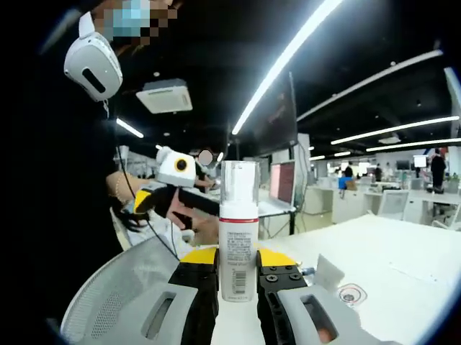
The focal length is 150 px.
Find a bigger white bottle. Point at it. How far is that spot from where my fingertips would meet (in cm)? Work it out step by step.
Where the fingertips would meet: pixel (252, 240), depth: about 12.8 cm
Bigger white bottle: pixel (239, 221), depth: about 10.2 cm
Forward = object depth - fingertip depth = 10.2 - 12.8 = -2.6 cm
Right of the fingertips: about -1.1 cm
Down from the fingertips: about -2.6 cm
Straight-line distance = sqrt(forward^2 + right^2 + down^2) = sqrt((-2.6)^2 + (-1.1)^2 + (-2.6)^2) = 3.8 cm
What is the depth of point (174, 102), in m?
2.57
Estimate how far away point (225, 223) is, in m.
0.10
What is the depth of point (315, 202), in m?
3.52
